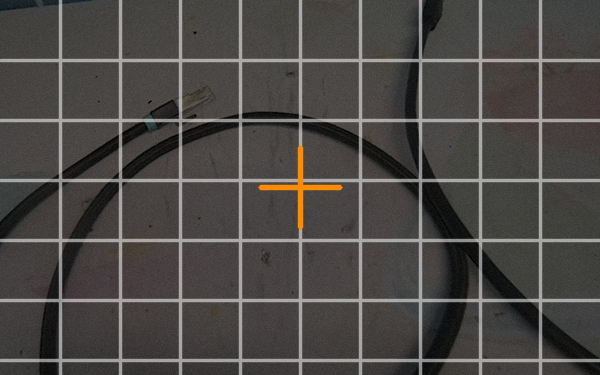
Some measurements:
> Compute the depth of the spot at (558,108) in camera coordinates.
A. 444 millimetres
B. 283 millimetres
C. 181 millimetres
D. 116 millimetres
B. 283 millimetres
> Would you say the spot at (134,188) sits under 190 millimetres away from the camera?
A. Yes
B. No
B. No
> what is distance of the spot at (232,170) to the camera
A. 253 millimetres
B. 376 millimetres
A. 253 millimetres
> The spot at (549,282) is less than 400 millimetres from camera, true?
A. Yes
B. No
A. Yes
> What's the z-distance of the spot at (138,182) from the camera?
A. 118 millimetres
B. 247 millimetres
B. 247 millimetres
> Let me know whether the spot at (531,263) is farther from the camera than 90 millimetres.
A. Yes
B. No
A. Yes
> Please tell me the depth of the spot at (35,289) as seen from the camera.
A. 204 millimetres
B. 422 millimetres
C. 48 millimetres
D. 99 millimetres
A. 204 millimetres
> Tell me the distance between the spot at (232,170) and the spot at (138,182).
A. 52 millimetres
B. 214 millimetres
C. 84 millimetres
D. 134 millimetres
A. 52 millimetres
